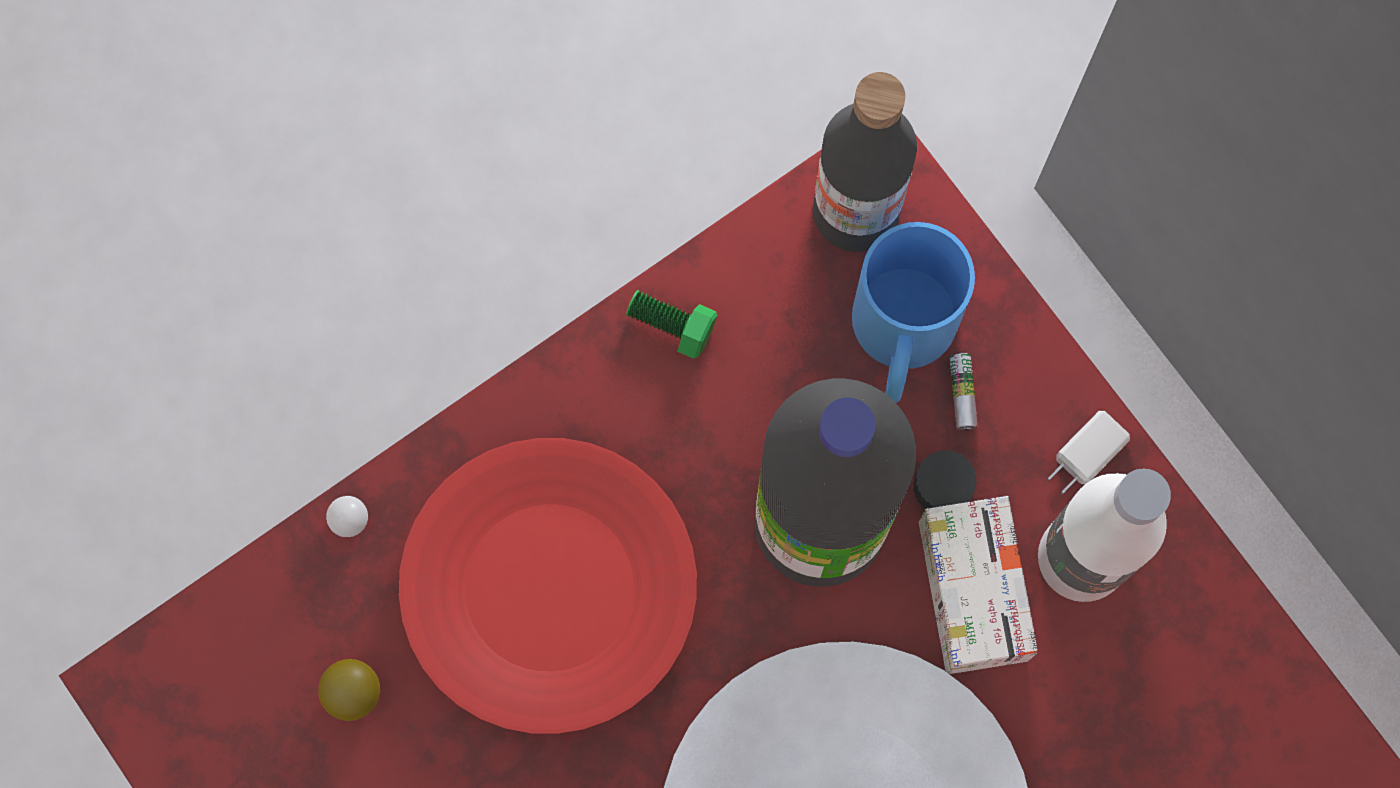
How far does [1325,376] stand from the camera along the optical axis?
2.023 metres

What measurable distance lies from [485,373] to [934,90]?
1.723ft

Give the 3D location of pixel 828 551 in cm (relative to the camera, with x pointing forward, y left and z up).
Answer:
(147.8, -7.8, -9.5)

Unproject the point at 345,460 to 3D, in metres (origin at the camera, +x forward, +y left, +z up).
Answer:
(2.337, 0.339, -0.064)

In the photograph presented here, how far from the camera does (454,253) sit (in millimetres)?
2382

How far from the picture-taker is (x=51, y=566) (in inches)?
91.12

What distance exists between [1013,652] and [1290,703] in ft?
0.646

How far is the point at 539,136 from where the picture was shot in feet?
7.903

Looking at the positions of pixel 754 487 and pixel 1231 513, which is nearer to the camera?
pixel 754 487

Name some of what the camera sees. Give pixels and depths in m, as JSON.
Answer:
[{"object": "charger", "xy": [1092, 448], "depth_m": 1.626}, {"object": "bottle", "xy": [865, 165], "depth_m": 1.518}]

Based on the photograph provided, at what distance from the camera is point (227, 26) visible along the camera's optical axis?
2434 millimetres

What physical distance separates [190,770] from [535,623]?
244mm

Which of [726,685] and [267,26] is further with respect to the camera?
[267,26]

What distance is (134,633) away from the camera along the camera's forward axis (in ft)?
5.301

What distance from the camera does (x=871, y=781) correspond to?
1.590 metres

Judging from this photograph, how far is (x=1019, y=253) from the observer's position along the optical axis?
7.816ft

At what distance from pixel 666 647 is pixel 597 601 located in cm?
5.8
